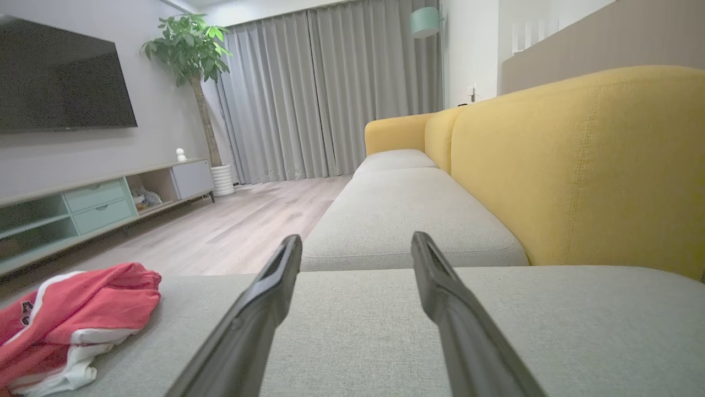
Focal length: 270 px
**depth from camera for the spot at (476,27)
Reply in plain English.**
Close to 1.883 m.

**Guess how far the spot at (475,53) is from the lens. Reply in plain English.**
Around 1.943 m.

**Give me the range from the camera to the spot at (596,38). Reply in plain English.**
About 0.789 m.

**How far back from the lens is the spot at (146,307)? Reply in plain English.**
0.379 m from the camera.

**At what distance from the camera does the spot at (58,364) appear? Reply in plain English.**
It's 0.311 m away.

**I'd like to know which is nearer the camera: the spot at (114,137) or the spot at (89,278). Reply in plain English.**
The spot at (89,278), by the look of it.

